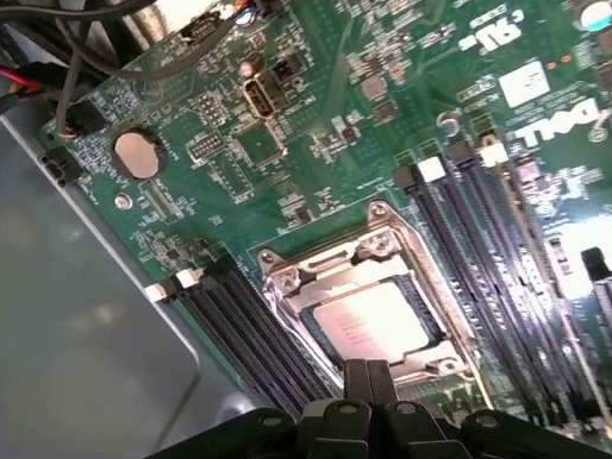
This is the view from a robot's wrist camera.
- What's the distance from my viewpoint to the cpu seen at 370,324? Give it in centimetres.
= 20.8
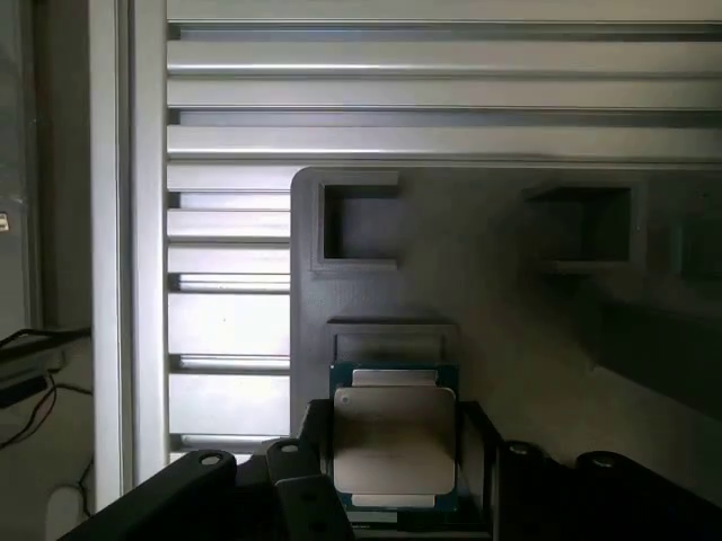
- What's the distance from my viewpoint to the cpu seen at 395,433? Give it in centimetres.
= 14.1
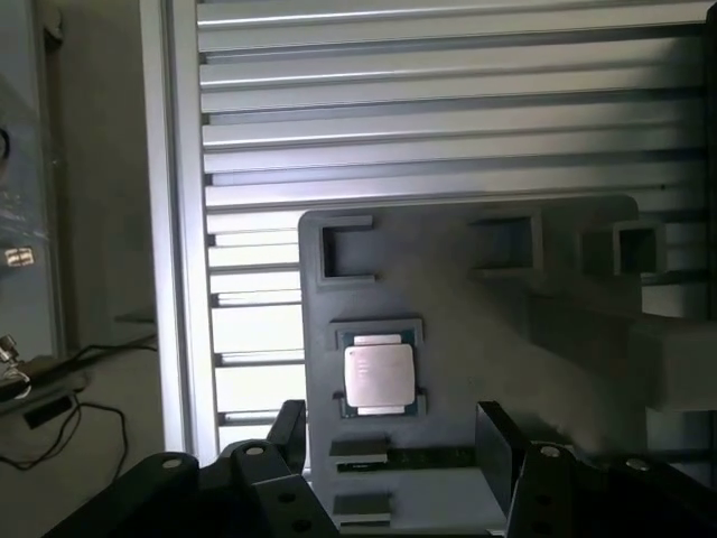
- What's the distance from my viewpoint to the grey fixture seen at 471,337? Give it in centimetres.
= 27.8
